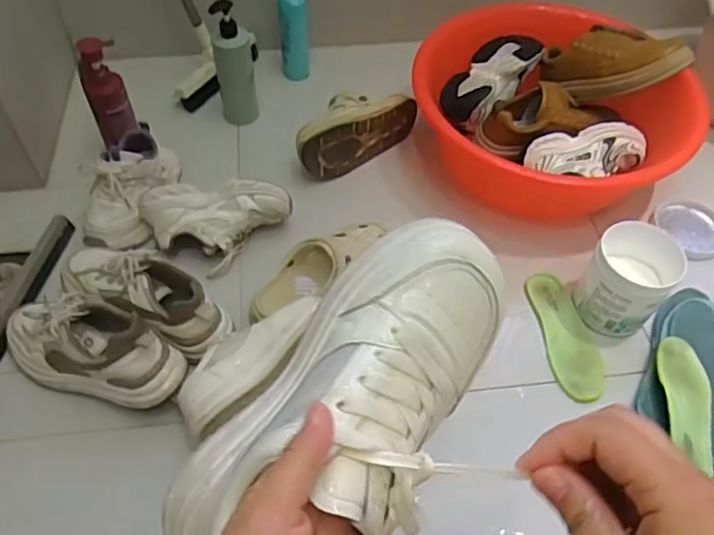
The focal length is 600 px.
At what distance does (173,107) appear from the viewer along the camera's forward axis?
1.19 m

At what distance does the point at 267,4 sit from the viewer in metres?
1.27

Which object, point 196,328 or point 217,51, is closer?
point 196,328

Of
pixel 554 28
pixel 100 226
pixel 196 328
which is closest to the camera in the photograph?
pixel 196 328

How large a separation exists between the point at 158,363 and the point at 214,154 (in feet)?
1.96

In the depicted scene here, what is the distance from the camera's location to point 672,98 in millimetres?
1058

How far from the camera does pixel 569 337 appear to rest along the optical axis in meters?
0.90

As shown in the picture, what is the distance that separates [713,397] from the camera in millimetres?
827

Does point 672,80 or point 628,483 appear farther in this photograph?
point 672,80

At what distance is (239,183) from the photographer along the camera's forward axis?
0.96 metres

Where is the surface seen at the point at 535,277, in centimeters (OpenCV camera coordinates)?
(28.6, 1.7, 96.9)

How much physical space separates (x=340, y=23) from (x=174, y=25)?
0.39 m

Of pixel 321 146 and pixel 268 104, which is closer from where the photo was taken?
pixel 321 146

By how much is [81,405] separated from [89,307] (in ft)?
0.42

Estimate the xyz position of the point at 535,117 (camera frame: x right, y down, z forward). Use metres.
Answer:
(0.329, -0.278, 1.113)

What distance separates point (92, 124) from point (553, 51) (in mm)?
879

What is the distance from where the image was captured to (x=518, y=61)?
112.7 cm

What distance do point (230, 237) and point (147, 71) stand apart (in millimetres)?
444

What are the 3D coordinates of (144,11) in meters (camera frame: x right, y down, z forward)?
(-0.457, -0.550, 1.294)

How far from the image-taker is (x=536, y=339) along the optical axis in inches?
38.06

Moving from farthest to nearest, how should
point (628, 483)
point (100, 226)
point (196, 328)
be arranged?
point (100, 226)
point (196, 328)
point (628, 483)

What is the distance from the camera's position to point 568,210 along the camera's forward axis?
100.2 centimetres

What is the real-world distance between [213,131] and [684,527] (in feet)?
3.80
